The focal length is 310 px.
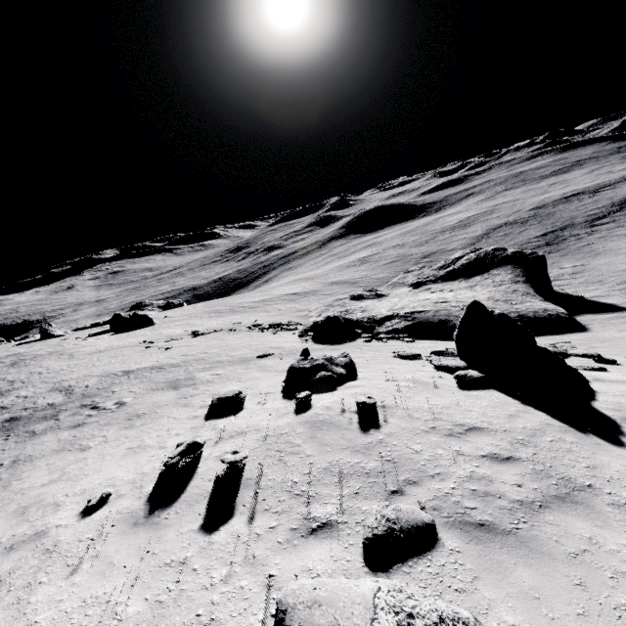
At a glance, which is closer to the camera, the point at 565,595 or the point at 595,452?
the point at 565,595

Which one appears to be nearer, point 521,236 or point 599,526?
point 599,526

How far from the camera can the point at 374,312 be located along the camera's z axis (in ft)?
98.9

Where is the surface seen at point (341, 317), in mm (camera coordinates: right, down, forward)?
(2285, 348, 24781)

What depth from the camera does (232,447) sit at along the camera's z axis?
25.2 ft

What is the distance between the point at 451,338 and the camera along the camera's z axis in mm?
21781

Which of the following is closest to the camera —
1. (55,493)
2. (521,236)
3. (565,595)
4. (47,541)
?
(565,595)

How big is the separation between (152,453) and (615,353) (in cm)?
1953

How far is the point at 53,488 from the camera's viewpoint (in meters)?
8.34

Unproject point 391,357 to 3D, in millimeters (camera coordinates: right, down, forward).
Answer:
(4015, 2269, 15961)

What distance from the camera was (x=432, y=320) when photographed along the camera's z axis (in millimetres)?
23422

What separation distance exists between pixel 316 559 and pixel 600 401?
8948mm

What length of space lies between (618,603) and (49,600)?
7.24 m

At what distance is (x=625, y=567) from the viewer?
3.93 meters

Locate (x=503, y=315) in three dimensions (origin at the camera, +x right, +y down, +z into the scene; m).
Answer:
(6.50, 0.08, 10.70)

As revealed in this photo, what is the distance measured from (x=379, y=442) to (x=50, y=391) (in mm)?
21734

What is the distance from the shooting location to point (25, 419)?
1568 cm

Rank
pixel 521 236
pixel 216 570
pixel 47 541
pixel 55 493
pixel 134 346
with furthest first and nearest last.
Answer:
pixel 521 236 → pixel 134 346 → pixel 55 493 → pixel 47 541 → pixel 216 570

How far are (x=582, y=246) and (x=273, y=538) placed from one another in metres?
55.0

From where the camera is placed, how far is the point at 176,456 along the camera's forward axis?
7.11 metres

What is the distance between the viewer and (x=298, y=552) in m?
4.49

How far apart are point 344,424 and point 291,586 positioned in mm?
4278

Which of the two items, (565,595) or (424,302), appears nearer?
(565,595)
